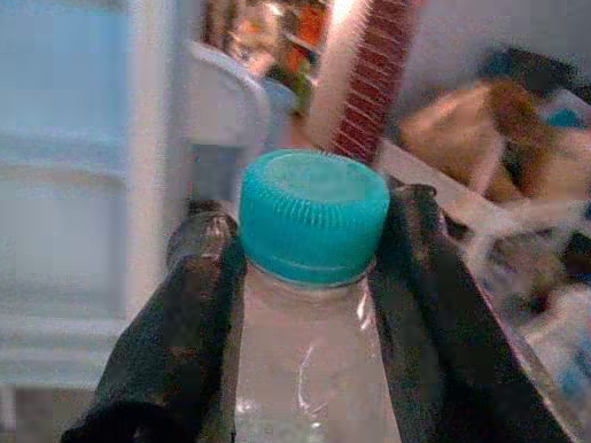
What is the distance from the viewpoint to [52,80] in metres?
0.454

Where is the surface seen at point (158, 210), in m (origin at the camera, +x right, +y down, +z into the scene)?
(-0.146, -0.011, 0.486)

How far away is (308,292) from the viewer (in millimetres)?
91

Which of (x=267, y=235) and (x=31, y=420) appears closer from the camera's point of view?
(x=267, y=235)

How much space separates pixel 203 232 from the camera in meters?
0.086

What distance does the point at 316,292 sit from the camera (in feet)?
0.297

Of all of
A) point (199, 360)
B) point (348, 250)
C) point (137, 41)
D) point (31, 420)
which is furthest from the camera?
point (31, 420)

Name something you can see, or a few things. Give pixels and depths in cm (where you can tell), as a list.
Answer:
- clear bottle [308,389]
- teal cap [312,216]: 8.1 cm

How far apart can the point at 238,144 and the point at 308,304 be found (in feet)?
2.273

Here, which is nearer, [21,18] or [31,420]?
[21,18]

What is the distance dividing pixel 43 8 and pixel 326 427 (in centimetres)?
46.4

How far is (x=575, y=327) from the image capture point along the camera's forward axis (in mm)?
1005

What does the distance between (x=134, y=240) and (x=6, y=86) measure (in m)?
0.202

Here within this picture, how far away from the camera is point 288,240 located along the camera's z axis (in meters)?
0.083

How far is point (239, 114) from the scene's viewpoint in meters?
0.712

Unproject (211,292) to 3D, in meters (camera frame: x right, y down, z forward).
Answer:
(-0.013, 0.011, 0.069)

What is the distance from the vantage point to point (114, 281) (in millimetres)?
583

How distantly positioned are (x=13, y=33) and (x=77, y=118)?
0.316ft
